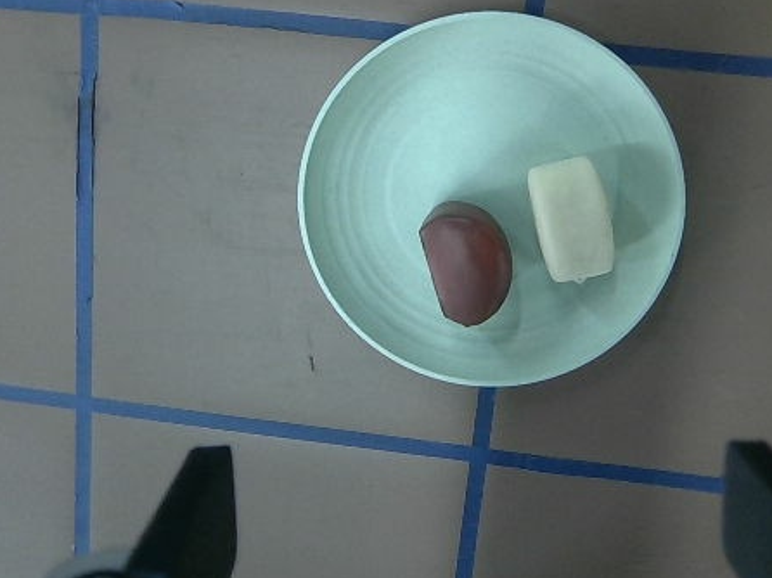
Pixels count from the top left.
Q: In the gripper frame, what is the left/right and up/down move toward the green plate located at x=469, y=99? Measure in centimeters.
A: 1.9 centimeters right and 7.0 centimeters up.
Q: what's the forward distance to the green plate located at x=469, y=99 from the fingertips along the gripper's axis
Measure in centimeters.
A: About 27.7 centimeters.
